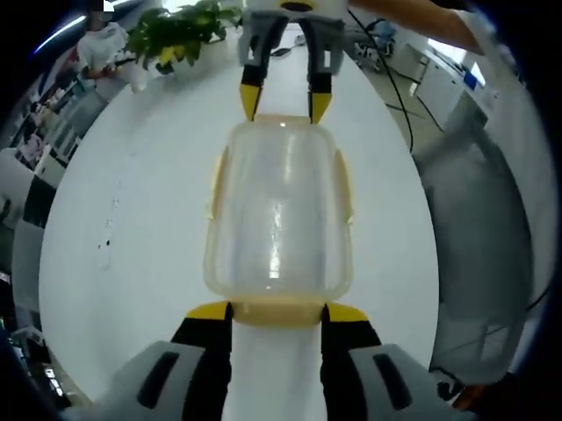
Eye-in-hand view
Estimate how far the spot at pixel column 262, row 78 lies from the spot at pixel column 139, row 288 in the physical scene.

0.329 meters

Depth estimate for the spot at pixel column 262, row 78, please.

0.146 meters

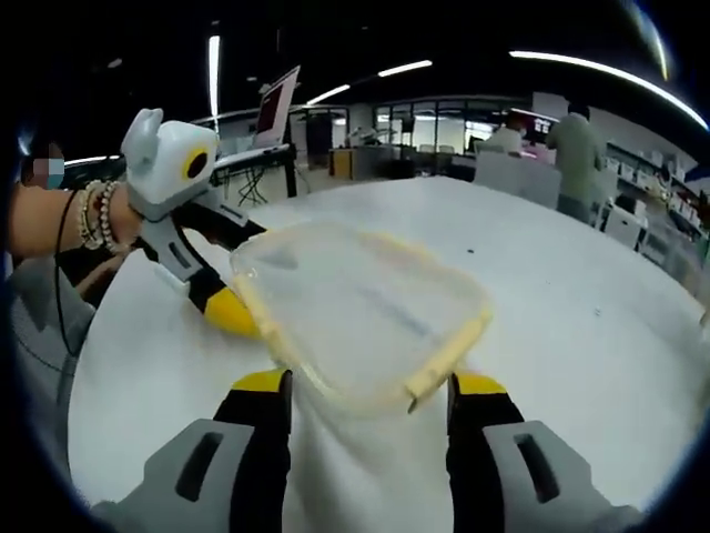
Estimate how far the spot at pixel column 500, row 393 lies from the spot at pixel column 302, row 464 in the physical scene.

0.114 meters

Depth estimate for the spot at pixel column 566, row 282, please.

0.246 meters

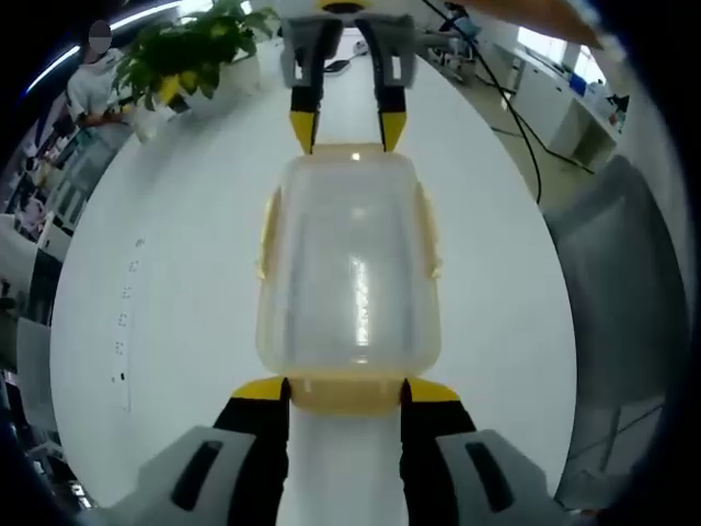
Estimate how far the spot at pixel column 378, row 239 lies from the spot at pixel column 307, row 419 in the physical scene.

0.168 meters

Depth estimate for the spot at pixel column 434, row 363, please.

0.177 meters

